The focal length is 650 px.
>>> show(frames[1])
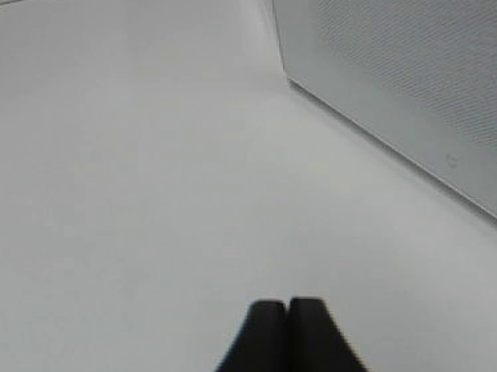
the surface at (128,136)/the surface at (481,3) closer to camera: surface at (481,3)
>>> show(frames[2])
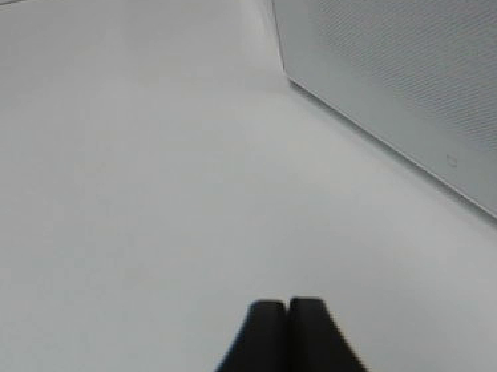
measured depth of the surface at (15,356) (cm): 41
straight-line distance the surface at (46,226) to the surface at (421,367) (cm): 28
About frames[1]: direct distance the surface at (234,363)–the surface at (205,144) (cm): 42
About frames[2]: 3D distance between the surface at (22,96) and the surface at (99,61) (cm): 7
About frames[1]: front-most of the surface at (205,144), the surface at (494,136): surface at (494,136)
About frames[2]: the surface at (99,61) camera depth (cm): 60
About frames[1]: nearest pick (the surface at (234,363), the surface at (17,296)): surface at (234,363)
